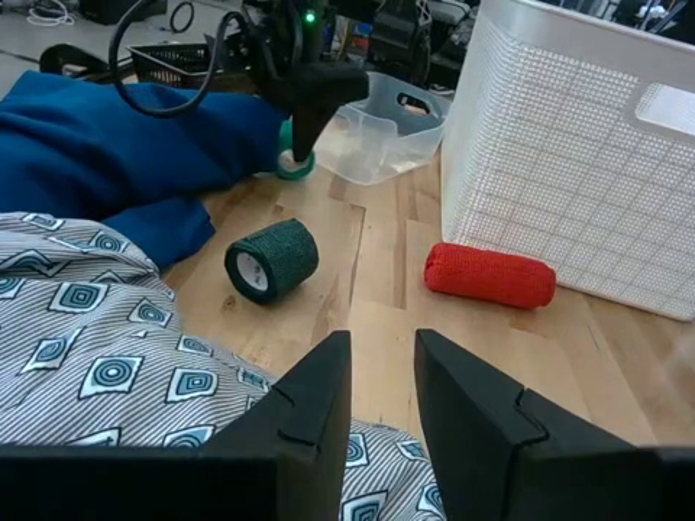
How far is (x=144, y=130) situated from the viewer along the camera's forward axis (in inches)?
13.93

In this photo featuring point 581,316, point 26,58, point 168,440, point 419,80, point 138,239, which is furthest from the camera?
point 26,58

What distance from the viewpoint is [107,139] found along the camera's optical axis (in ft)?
1.05

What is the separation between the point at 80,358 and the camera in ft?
0.52

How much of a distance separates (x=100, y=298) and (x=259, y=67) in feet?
0.96

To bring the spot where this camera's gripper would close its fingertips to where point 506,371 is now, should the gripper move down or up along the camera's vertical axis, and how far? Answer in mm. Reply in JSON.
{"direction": "down", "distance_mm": 59}

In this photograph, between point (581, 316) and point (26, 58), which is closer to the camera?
point (581, 316)

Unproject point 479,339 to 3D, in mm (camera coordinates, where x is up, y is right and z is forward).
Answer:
(-60, 101, 357)

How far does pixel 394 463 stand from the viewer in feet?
0.53

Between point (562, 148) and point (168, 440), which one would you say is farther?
point (562, 148)

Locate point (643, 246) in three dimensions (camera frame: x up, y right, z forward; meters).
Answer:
(0.012, 0.255, 0.402)

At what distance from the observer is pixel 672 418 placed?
1.097 ft

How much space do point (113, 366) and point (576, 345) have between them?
13.66 inches

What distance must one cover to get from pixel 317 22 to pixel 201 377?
1.170 feet

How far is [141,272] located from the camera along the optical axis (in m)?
0.22

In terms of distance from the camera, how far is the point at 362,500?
144mm

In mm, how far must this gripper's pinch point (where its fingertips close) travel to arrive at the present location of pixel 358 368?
203

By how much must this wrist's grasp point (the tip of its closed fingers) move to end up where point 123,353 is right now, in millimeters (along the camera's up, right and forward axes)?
(-13, -87, 53)

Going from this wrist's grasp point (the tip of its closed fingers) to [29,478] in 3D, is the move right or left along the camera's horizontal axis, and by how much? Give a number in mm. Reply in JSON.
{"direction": "left", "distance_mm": 33}

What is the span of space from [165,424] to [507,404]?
0.386 ft

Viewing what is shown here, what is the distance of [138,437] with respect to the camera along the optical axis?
5.62 inches

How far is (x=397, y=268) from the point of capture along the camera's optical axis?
41.2 centimetres

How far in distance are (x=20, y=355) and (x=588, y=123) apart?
37.1 cm

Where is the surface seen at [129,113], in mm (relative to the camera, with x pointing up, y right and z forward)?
(111, -165, 351)

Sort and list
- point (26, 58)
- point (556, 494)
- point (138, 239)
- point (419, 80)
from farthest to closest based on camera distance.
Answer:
point (26, 58) → point (419, 80) → point (138, 239) → point (556, 494)

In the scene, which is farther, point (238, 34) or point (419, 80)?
point (419, 80)

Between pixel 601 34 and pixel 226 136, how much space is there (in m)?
0.30
